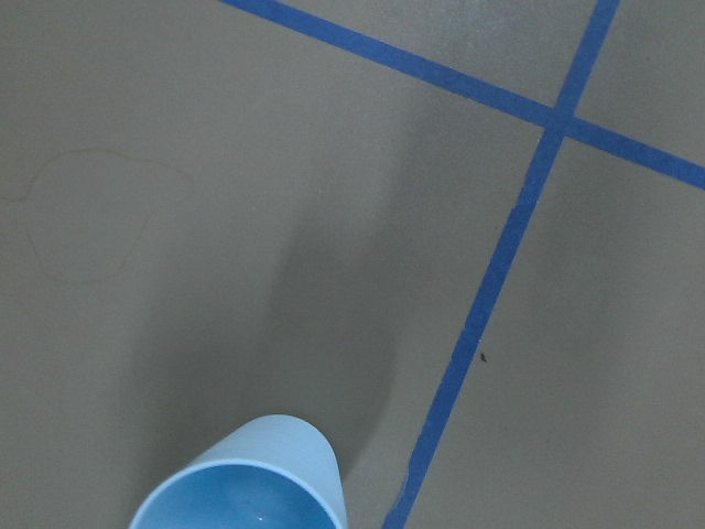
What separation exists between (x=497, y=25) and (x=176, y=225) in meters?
0.181

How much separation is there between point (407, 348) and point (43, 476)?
0.629 ft

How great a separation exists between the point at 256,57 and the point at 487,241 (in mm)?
142

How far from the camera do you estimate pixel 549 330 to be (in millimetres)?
242

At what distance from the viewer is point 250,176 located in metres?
0.246

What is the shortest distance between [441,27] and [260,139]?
0.333ft

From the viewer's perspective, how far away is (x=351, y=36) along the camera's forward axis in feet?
0.797

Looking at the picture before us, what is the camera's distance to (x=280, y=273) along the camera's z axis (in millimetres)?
246

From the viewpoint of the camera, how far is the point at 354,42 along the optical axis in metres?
0.243

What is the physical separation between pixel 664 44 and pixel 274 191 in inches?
7.75

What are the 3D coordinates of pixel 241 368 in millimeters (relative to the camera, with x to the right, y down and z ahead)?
(-54, 51, 247)

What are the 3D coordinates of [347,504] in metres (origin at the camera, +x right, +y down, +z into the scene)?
(-0.003, 0.117, 0.246)

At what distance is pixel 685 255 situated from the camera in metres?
0.239

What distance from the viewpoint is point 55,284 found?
0.250m

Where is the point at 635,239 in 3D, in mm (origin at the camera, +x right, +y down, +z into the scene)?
(133, -11, 240)

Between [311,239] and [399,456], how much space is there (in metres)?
0.113

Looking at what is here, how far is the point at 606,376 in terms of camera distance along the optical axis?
0.791ft

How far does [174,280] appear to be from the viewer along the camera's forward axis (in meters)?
0.248
